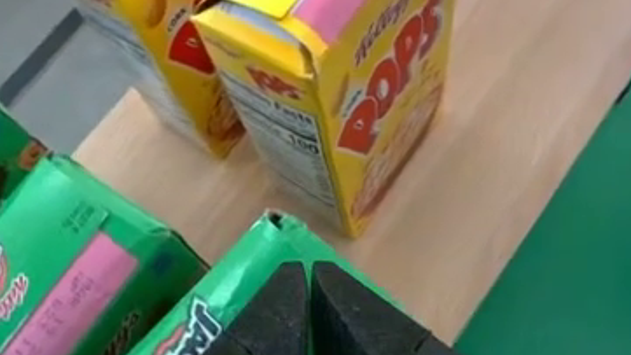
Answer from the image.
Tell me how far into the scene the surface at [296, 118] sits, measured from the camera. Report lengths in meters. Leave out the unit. 0.160
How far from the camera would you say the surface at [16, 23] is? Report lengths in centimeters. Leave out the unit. 165.6
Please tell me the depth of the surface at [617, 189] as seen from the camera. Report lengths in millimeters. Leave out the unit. 389
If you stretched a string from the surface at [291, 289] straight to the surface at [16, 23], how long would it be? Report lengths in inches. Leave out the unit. 74.0
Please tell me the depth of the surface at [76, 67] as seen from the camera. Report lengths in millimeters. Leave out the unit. 1558
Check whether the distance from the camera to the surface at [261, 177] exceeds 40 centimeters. No.
